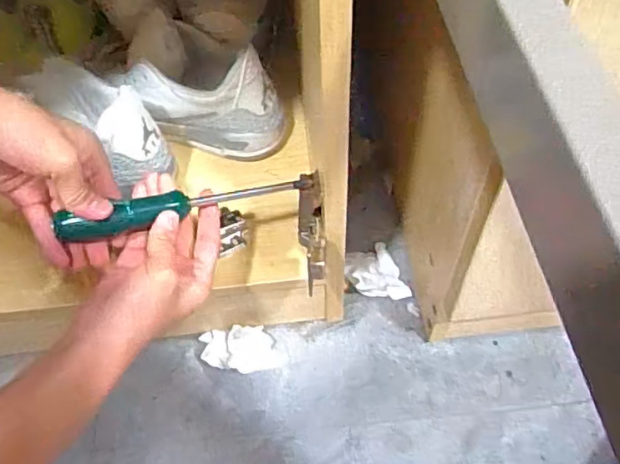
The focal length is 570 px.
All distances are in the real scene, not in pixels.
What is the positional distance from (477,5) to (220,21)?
0.41 meters

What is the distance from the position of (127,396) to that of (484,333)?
1.188 feet

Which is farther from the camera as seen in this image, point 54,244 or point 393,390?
point 393,390

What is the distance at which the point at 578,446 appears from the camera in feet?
1.71

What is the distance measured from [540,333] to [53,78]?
536 mm

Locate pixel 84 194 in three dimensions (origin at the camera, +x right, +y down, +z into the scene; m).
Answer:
(-0.159, -0.026, 0.405)

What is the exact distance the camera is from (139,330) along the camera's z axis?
1.297 feet

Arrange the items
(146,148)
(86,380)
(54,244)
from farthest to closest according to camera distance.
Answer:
(146,148) > (54,244) > (86,380)

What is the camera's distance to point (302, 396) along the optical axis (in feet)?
1.84

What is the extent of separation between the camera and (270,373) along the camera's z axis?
1.875ft

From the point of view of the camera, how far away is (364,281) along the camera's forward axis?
0.58 metres

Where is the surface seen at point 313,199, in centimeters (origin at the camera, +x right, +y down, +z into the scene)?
(0.3, -2.7, 47.1)

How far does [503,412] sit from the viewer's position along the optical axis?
546mm

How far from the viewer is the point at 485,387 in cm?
56.0

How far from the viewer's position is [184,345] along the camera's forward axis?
0.59 metres

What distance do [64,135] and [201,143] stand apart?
20.5 cm

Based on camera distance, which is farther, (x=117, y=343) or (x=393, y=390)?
(x=393, y=390)

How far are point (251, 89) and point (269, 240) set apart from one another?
0.465 feet

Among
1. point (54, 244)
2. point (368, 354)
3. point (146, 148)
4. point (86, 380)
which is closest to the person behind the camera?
point (86, 380)

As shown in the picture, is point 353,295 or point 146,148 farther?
point 353,295

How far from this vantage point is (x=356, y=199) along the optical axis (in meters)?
0.70

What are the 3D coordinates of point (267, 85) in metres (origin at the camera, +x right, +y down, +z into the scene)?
(-0.041, -0.142, 0.557)

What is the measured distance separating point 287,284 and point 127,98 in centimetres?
21.5
